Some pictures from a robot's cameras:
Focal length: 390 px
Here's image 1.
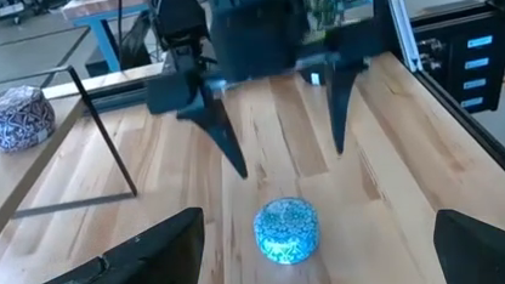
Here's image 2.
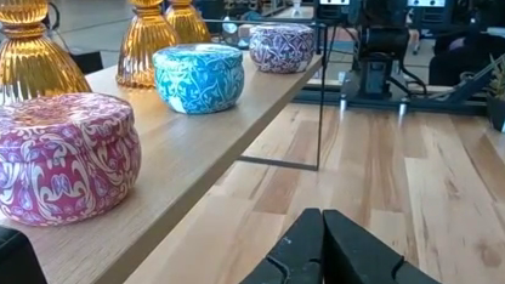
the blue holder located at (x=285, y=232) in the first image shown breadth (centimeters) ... 6.1
